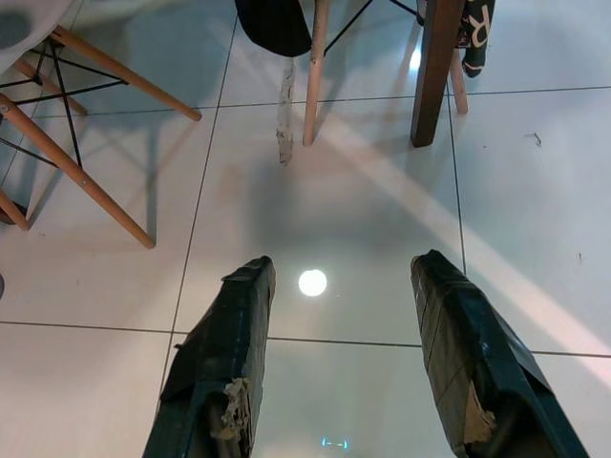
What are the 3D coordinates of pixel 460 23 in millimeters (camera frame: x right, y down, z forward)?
(222, -289, 555)

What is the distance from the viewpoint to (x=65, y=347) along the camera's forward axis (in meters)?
0.78

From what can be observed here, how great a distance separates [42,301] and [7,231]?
8.58 inches

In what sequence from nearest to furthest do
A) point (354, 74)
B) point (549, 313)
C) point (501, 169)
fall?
point (549, 313) → point (501, 169) → point (354, 74)

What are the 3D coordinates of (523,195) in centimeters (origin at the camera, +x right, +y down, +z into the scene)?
(42.0, -5.6, 74.7)

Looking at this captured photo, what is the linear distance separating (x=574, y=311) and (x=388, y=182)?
1.295 ft

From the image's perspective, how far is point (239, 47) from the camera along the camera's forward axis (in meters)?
1.01

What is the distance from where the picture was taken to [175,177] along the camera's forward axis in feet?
2.89

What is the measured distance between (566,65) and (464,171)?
343mm

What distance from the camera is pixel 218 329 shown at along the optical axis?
69mm

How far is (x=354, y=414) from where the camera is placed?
635mm

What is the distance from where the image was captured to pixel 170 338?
29.45 inches

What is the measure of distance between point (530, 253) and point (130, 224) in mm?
760

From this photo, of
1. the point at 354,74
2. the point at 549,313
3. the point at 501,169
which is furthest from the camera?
the point at 354,74

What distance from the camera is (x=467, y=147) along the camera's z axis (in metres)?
0.80

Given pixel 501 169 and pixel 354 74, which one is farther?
pixel 354 74

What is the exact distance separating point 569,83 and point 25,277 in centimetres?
124.5

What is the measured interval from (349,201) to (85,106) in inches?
29.61

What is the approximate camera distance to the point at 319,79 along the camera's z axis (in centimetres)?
74.0

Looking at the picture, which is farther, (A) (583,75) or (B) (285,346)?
(A) (583,75)

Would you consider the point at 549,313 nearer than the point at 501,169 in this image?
Yes

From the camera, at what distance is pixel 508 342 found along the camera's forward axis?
0.07 metres

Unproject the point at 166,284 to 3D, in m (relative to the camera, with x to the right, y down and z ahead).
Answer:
(-0.285, 0.124, 0.789)
